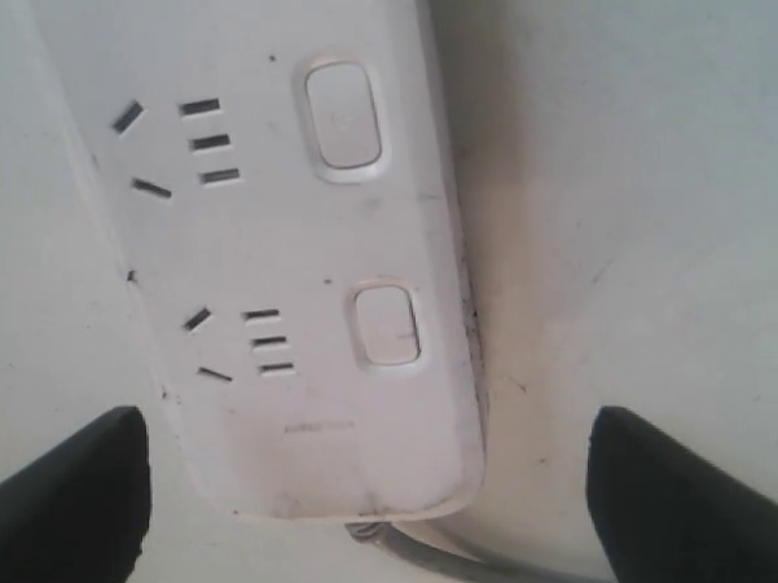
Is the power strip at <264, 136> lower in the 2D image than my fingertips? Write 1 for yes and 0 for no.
0

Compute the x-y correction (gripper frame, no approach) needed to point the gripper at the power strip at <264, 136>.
left 1.9 cm, up 5.6 cm

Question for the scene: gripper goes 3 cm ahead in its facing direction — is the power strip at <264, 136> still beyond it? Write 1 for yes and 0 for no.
0

